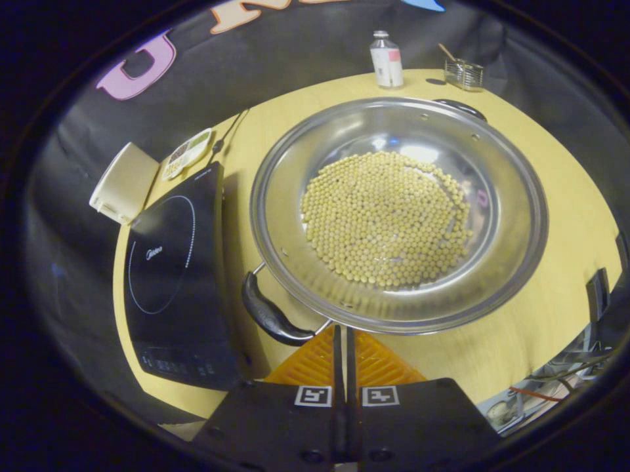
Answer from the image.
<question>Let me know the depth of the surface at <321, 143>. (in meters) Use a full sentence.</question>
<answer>The surface at <321, 143> is at a depth of 0.242 m.</answer>
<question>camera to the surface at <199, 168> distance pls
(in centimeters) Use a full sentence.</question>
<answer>Looking through the camera, the surface at <199, 168> is about 39.3 cm away.</answer>
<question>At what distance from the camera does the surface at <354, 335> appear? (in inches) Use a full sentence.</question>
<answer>Measured from the camera, the surface at <354, 335> is 4.7 in away.</answer>
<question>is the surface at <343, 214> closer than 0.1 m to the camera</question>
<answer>No.</answer>
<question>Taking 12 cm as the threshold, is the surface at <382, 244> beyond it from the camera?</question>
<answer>Yes.</answer>
